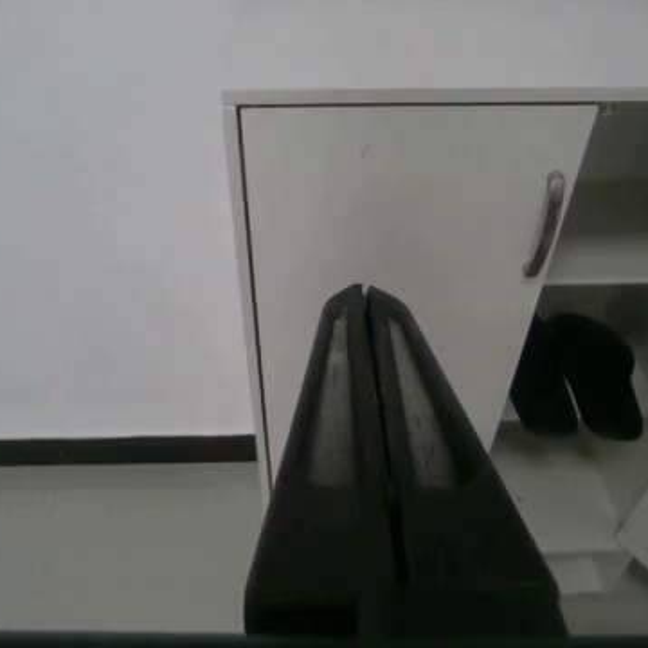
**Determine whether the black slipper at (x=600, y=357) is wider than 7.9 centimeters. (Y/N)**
Y

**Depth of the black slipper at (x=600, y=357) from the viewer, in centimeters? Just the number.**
86.1

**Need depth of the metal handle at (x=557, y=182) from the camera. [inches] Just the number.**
19.0

